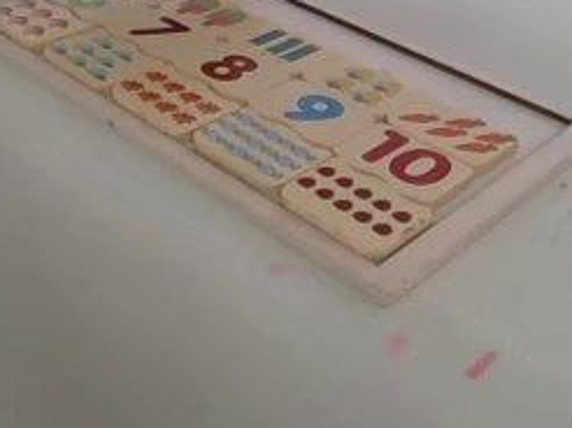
(1) From the image, estimate how long the tile near (352, 205) really is. (Unit: inches) Return JSON.
Solution: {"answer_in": 1.4}
